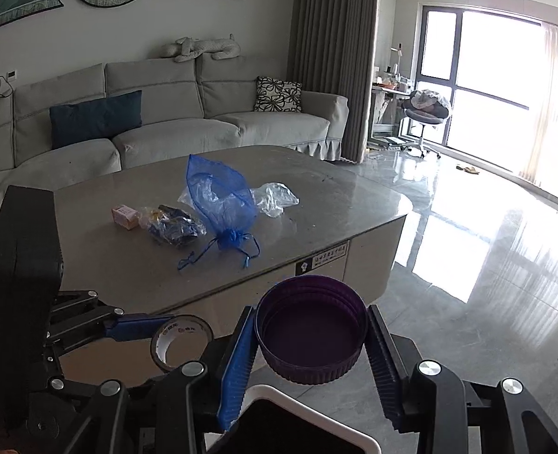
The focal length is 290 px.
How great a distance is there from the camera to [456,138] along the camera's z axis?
10.807 ft

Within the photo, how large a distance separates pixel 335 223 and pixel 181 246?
28.2 cm

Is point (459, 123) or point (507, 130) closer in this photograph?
point (507, 130)

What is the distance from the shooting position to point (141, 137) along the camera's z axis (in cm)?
140.9

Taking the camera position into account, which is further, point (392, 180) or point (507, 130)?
point (507, 130)

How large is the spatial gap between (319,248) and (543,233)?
2.204 meters

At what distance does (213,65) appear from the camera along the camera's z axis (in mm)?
2009

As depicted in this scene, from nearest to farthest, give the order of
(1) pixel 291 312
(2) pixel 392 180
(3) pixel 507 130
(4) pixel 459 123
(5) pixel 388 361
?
(5) pixel 388 361 → (1) pixel 291 312 → (2) pixel 392 180 → (3) pixel 507 130 → (4) pixel 459 123

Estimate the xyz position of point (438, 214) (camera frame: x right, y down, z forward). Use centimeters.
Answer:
(101.6, -9.1, 163.4)

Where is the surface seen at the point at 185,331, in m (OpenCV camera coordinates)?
(-0.070, 0.074, 0.192)

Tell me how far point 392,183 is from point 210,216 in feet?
6.436

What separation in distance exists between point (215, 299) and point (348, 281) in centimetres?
29.4

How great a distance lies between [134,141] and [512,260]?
2172mm

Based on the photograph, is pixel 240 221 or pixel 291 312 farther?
pixel 240 221

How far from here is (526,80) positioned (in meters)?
2.182

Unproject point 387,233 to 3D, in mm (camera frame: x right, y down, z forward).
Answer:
(225, 11, 568)

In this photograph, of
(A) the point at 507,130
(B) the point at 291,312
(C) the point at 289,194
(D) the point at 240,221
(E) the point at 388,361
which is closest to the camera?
(E) the point at 388,361

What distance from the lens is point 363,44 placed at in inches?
77.15

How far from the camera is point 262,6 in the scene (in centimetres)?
219.5

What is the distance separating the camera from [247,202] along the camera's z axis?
469mm

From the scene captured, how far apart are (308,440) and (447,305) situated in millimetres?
819

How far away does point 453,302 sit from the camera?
0.919 m

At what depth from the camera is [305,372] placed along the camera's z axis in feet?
0.308
